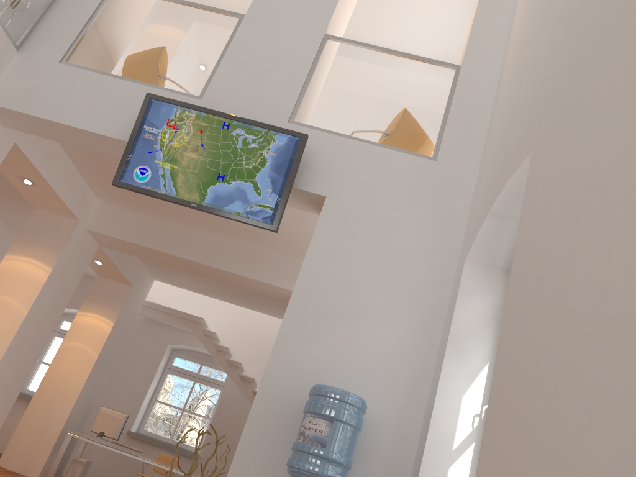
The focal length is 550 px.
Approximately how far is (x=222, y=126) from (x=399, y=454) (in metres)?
2.77

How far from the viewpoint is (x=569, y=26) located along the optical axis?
2626 mm

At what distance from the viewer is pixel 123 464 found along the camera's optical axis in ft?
31.0

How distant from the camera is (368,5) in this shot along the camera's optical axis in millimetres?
7606

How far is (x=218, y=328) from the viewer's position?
1051 centimetres

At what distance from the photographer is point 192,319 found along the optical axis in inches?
382

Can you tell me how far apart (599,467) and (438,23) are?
7317 mm

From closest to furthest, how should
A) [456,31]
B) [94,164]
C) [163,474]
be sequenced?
[94,164] → [456,31] → [163,474]

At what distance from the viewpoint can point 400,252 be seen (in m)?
4.21

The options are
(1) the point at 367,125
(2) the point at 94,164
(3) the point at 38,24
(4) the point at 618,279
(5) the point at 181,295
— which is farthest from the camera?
(5) the point at 181,295

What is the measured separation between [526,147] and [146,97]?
10.1 feet

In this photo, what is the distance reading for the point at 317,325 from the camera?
3.95m

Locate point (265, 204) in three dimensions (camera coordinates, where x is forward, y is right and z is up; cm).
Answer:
(426, -41, 27)

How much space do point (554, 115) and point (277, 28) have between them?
11.4 feet

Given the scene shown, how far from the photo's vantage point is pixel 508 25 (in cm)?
526

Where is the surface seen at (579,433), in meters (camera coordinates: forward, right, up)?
(1.28, 0.61, -0.45)

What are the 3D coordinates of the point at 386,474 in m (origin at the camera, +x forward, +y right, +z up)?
(3.52, 0.44, -1.51)

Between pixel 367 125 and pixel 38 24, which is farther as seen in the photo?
pixel 38 24

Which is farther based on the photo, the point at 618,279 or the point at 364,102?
the point at 364,102

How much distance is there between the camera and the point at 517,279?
2255 millimetres

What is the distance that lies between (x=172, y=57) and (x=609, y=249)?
4548 millimetres

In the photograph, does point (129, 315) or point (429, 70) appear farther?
point (129, 315)

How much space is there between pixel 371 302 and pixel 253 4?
10.6 feet
